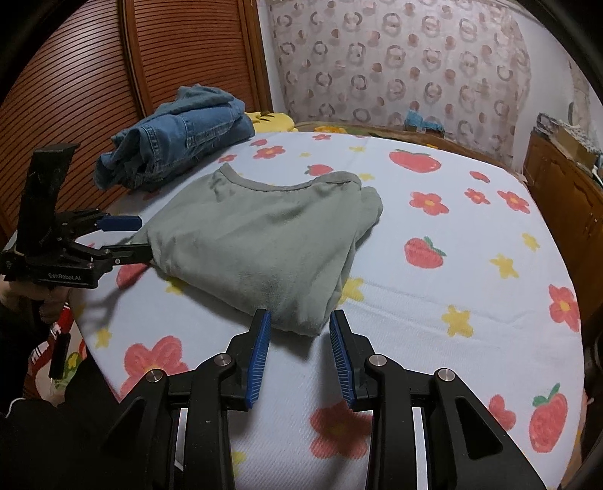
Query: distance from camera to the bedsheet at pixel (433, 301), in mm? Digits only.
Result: 133
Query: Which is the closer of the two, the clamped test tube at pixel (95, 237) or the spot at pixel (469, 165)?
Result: no clamped test tube in this image
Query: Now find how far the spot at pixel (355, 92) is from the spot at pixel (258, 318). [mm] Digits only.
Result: 1949
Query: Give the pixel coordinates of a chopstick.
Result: not in frame
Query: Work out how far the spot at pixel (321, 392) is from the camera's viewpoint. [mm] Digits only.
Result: 108
